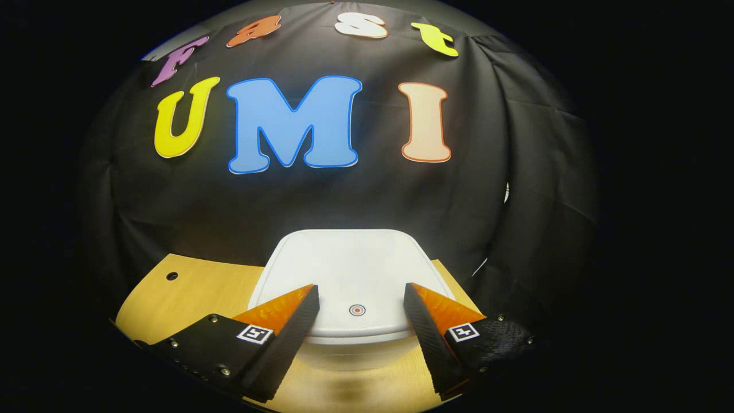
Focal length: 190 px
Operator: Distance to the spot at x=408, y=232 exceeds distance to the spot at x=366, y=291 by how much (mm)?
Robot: 421 millimetres
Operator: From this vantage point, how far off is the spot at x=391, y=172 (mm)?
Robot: 494 millimetres
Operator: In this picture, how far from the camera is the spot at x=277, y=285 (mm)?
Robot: 165 millimetres
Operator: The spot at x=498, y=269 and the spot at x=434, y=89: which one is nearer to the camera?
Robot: the spot at x=434, y=89
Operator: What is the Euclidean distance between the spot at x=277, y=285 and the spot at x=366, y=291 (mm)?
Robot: 95 millimetres
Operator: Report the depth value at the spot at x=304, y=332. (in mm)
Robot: 96 millimetres
